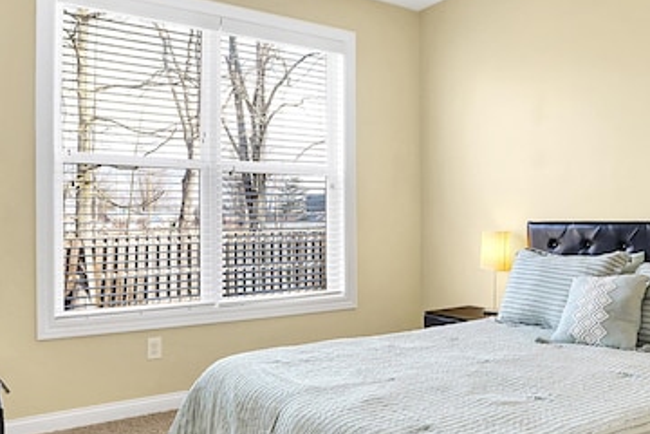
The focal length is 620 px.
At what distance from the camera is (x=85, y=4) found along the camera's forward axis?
3692 millimetres

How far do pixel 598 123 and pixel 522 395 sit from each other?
6.86 feet

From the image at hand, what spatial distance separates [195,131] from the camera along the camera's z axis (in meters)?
4.01

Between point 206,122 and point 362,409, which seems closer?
point 362,409

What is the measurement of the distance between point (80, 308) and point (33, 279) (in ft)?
0.98

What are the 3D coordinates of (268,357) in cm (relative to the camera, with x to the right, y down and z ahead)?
(-22, 56, 254)

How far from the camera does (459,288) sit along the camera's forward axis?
14.5 feet

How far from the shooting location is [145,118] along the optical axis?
12.7 ft

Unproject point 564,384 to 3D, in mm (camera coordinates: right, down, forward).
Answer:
(806, 564, 1992)

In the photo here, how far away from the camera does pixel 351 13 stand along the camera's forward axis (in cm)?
452

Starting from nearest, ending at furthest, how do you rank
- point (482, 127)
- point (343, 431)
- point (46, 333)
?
point (343, 431) < point (46, 333) < point (482, 127)

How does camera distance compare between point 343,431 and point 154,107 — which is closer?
point 343,431

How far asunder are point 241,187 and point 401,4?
6.16 ft

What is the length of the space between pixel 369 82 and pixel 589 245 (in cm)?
206

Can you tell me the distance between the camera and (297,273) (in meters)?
4.39

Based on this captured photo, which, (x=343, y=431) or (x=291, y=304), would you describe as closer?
(x=343, y=431)

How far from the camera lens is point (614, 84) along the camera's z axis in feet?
10.9

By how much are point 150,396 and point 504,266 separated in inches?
89.8

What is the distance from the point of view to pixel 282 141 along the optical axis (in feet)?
14.1

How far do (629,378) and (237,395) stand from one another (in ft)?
4.55

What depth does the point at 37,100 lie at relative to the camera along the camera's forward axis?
3565 mm

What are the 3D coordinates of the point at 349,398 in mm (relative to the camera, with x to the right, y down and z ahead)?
(81, 567, 1941)

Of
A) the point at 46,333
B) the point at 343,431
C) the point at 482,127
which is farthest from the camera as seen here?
the point at 482,127
